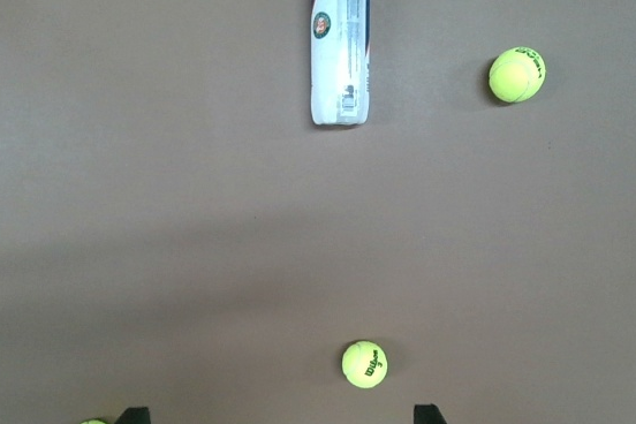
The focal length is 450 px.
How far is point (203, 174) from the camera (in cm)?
64.7
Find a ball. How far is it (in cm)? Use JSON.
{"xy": [519, 69], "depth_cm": 55.3}
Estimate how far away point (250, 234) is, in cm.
66.8
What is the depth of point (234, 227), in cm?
66.6
